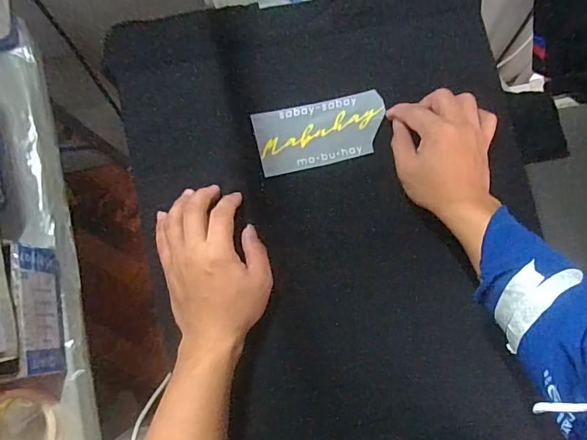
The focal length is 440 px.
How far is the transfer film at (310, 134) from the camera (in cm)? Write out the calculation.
Endpoints: (254, 137), (386, 110)
Physical span: about 14.3 cm
Span in pixels = sqrt((386 - 254)^2 + (137 - 110)^2) = 135 px
Depth = focal length * physical span / span in pixels = 440 * 14.3 / 135 = 46.6 cm
